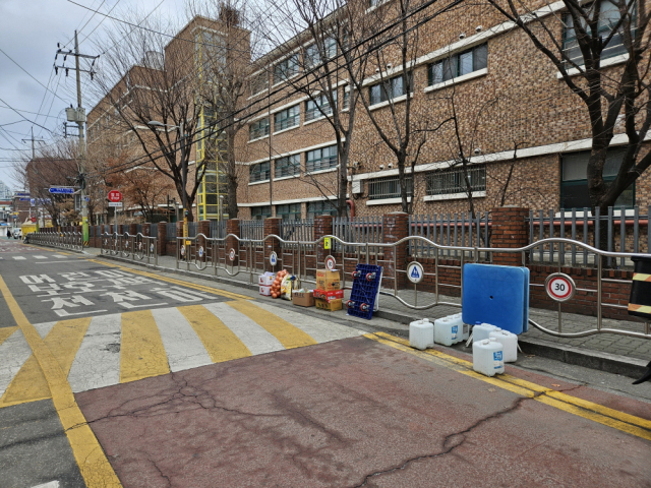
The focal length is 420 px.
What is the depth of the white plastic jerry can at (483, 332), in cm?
574.6
